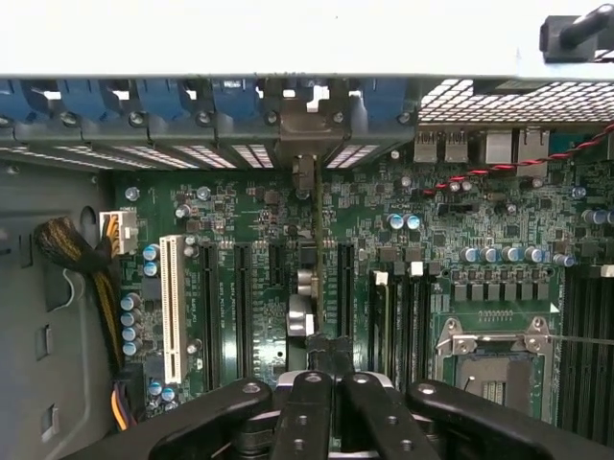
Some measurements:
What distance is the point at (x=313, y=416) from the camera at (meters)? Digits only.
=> 0.087
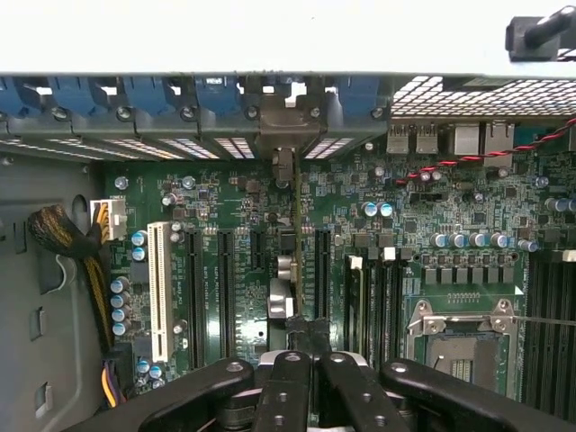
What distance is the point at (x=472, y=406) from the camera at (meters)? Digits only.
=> 0.084
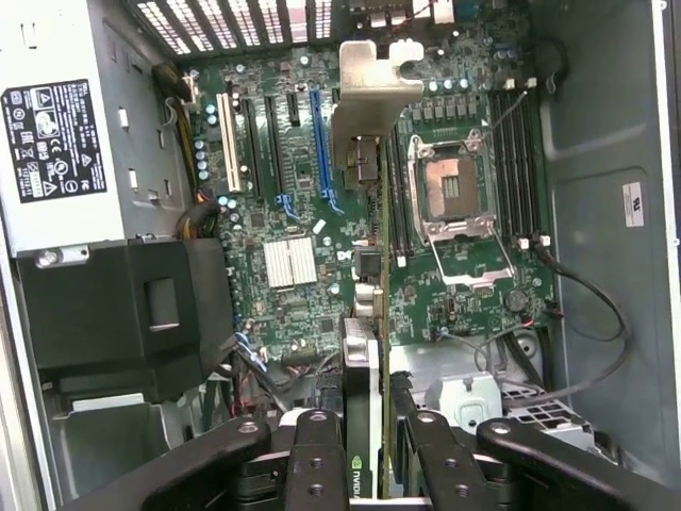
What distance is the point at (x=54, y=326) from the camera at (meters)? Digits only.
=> 0.243
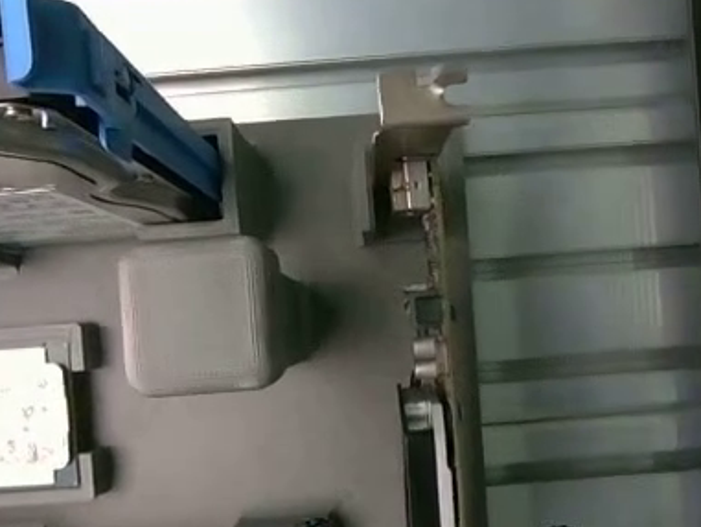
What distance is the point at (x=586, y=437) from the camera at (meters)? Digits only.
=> 0.269
